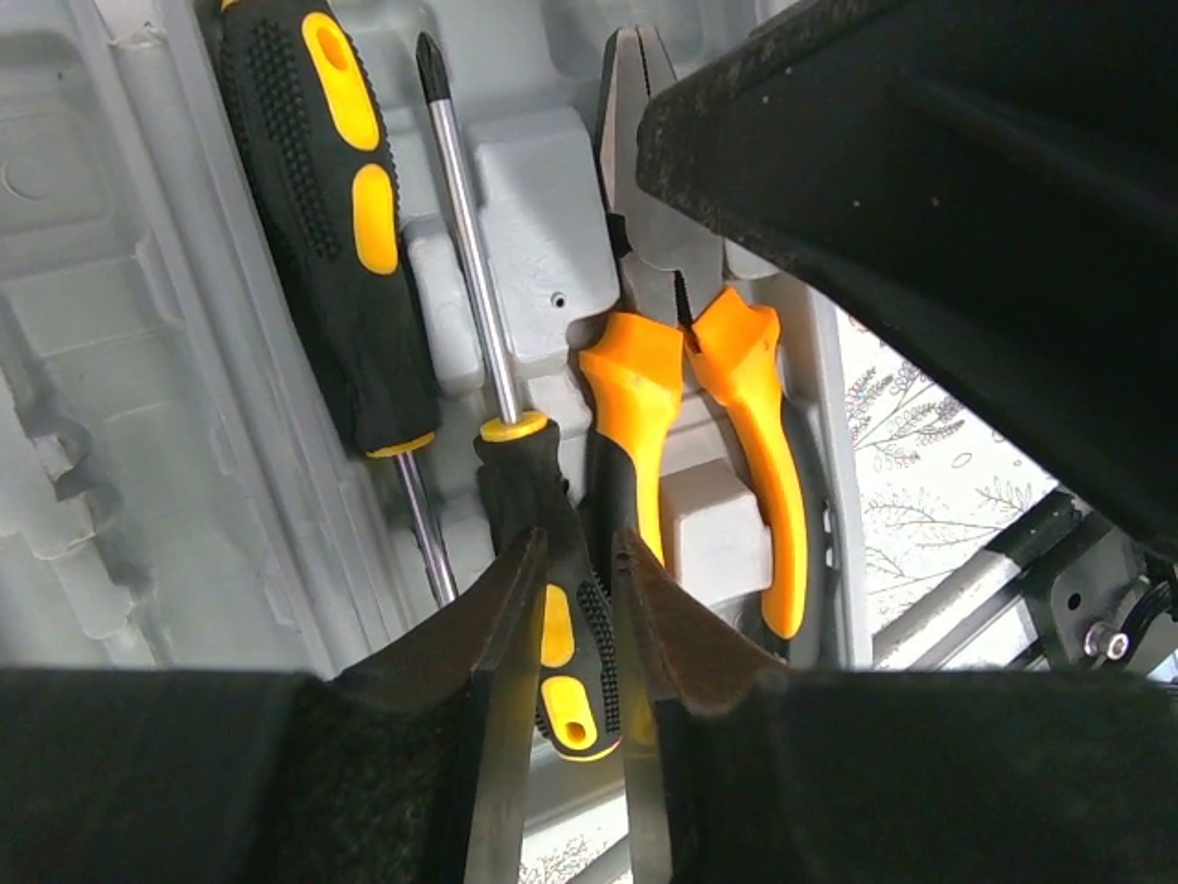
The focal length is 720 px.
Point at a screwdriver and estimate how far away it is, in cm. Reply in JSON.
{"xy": [308, 127], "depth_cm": 12.0}
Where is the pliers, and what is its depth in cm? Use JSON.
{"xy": [681, 308], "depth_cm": 15.9}
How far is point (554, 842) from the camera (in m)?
0.201
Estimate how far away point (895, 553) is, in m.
0.220
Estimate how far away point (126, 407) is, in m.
0.142
